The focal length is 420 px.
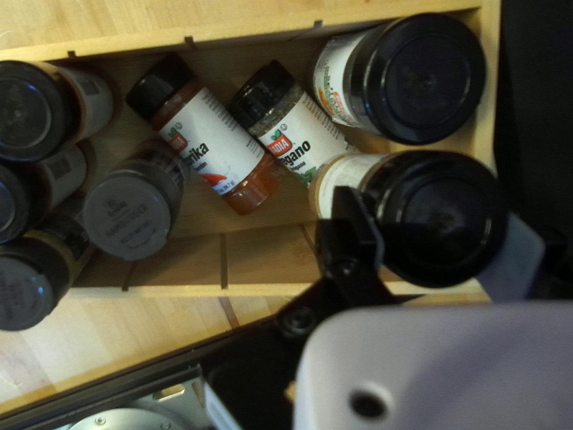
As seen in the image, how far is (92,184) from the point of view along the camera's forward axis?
0.951ft

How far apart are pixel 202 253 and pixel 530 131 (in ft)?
1.17

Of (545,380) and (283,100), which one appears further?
(283,100)

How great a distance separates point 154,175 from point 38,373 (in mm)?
256

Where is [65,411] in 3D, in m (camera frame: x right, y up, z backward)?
(-0.188, -0.167, -0.343)

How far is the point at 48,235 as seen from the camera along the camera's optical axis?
0.709 feet

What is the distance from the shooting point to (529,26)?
416 millimetres

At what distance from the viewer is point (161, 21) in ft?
0.91

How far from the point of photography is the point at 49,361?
1.121 ft

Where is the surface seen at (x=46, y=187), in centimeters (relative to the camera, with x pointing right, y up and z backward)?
(-12.4, 1.4, -20.6)

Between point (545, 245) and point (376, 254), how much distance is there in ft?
0.16

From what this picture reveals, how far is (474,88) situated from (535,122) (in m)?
0.30

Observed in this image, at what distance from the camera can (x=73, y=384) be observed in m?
0.35

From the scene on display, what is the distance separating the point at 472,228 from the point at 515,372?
0.07 m

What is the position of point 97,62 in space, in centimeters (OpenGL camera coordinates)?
(-12.3, 9.9, -26.1)

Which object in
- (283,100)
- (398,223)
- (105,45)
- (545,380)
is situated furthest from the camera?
(283,100)

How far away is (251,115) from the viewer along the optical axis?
0.837ft

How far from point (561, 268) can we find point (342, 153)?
167 millimetres

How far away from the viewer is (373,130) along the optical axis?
0.20m

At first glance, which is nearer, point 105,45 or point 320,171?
point 105,45

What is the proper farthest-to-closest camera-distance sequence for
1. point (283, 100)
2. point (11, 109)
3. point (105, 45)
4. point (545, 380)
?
1. point (283, 100)
2. point (105, 45)
3. point (11, 109)
4. point (545, 380)

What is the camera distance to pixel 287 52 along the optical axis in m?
0.29

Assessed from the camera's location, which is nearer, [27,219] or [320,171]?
[27,219]
